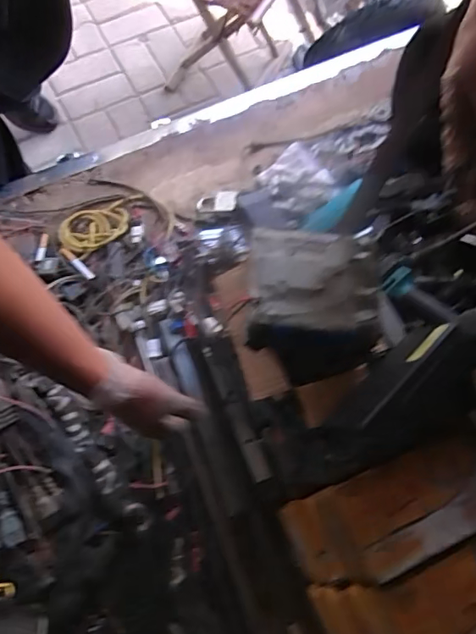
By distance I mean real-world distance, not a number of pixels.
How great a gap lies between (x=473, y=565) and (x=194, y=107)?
3.749 ft

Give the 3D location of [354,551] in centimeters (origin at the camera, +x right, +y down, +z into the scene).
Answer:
(11.9, 24.6, 54.1)

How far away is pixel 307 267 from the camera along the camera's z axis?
1.791 ft

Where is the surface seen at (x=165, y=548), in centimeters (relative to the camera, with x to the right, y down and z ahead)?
(-10.1, 31.0, 66.6)

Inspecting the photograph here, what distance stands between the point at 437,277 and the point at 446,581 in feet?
1.424

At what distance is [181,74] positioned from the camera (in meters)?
1.294

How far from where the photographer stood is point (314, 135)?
949mm

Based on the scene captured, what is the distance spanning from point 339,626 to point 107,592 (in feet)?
0.958

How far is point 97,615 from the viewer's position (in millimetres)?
621

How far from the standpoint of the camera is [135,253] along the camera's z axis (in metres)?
0.811

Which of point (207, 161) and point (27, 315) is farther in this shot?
point (207, 161)

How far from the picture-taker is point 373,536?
0.536 meters

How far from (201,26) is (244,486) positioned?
1257 mm

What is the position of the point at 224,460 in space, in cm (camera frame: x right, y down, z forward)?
(-2.3, 20.1, 69.9)

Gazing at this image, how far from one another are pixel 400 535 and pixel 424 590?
0.065 meters

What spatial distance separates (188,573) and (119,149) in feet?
2.345

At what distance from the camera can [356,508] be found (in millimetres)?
541

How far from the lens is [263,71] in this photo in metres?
1.369

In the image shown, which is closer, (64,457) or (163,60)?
(64,457)

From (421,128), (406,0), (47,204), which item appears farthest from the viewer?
(406,0)

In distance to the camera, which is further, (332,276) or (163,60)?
(163,60)

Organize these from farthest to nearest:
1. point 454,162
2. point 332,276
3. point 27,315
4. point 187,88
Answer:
point 187,88 > point 332,276 > point 27,315 > point 454,162

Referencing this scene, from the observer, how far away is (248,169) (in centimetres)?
89.0
